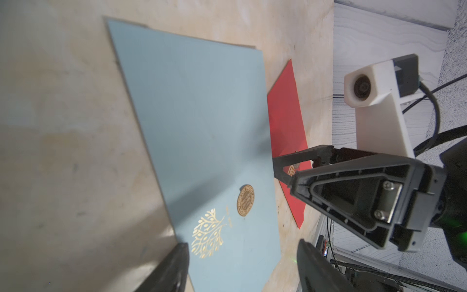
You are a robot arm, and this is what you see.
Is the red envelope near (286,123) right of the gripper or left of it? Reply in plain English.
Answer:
Right, judging by the image.
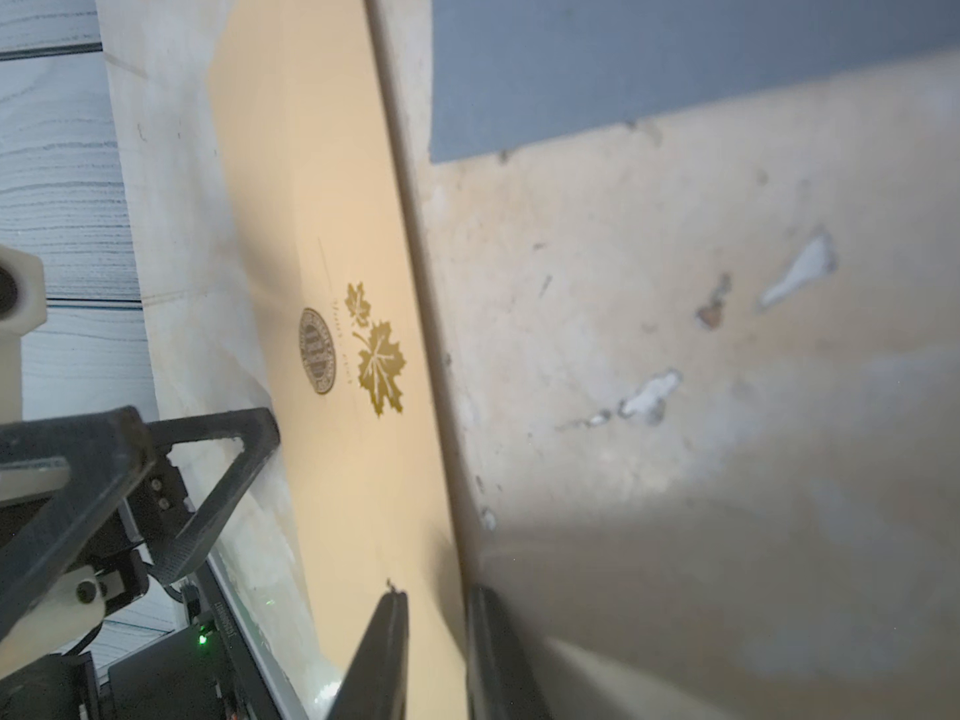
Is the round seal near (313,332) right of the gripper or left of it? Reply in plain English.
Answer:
Left, judging by the image.
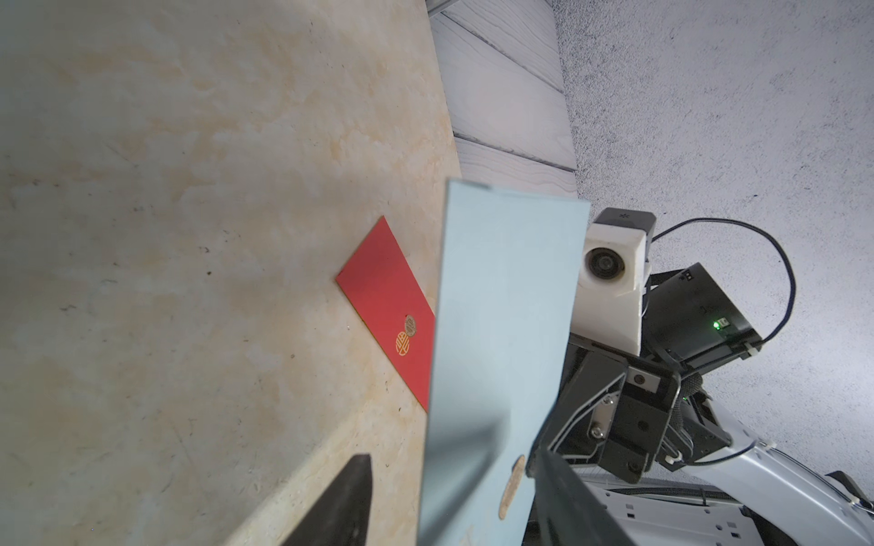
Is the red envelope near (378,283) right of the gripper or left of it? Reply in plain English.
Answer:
Left, judging by the image.
